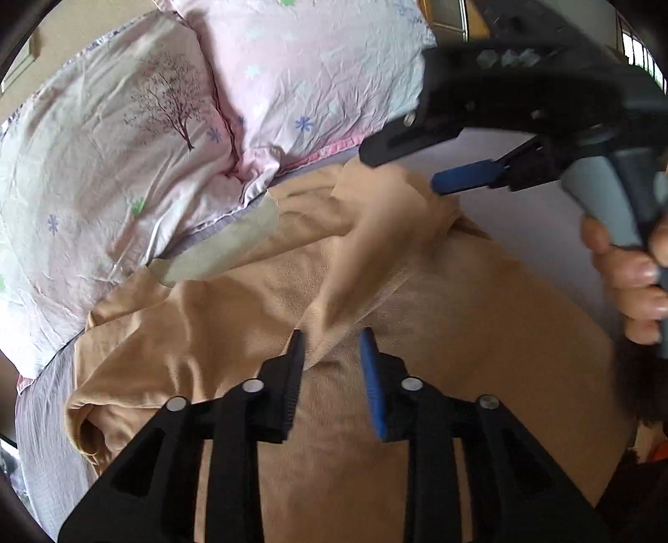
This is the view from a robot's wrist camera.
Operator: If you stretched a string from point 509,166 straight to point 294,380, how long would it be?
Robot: About 18.4 centimeters.
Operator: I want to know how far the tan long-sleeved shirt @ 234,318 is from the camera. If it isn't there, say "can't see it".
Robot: Looks like 18.1 centimeters.
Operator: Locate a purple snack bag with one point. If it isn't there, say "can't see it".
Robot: can't see it
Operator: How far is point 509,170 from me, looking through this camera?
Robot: About 13.7 centimeters from the camera.
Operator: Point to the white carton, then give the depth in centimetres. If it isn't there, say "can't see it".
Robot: can't see it
